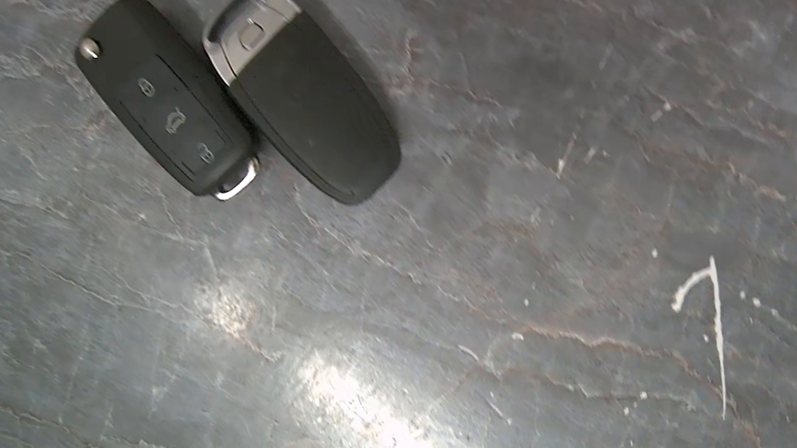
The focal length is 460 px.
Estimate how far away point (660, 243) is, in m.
0.189
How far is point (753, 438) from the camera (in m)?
0.207
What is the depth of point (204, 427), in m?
0.197
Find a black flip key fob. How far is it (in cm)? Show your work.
Position in the image: (149, 74)
Opposite edges: (133, 135), (211, 67)
Apparent size = √((211 - 133)² + (135 - 67)²) = 103 px
True size ≈ 3.5 cm
Distance = focal length · true size / apparent size = 460 · 3.5 / 103 = 15.6 cm
